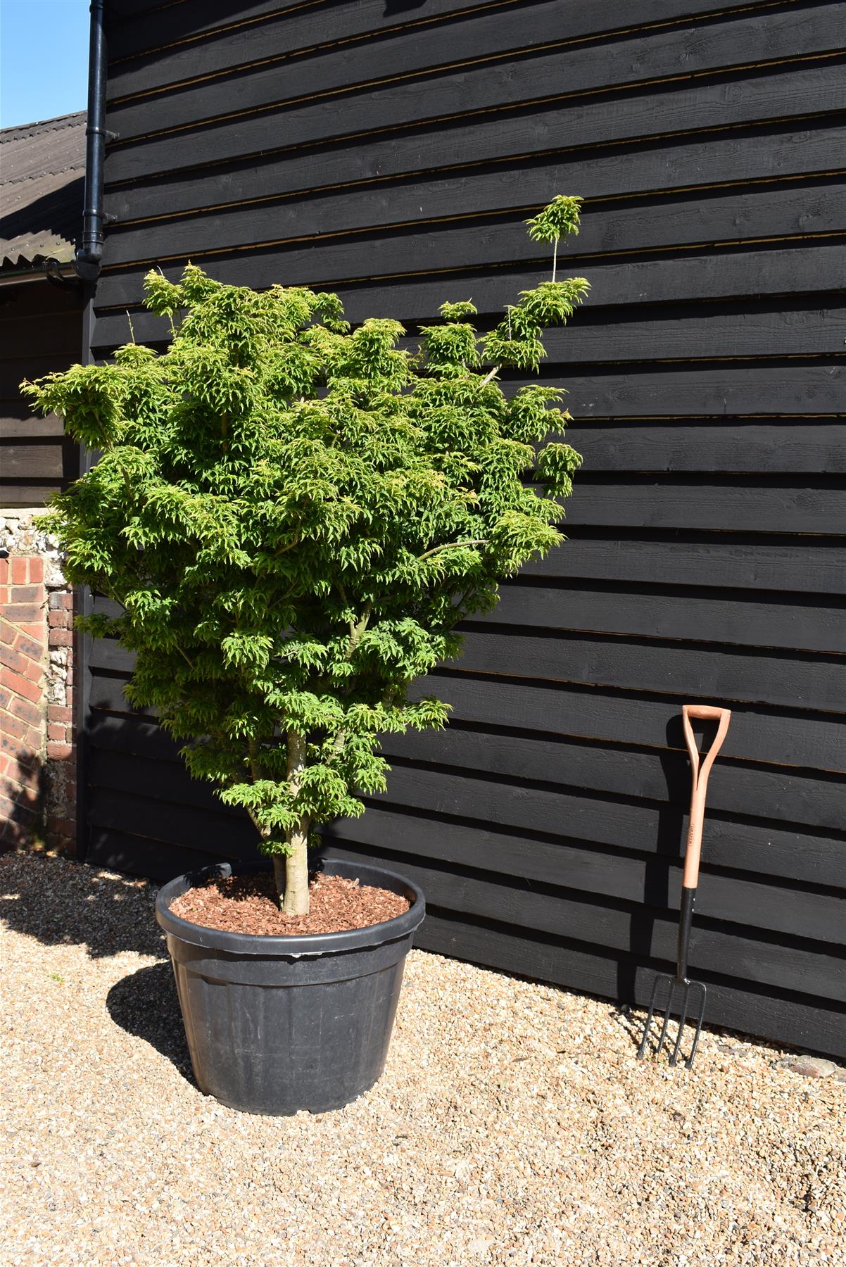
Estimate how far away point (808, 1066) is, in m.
3.338
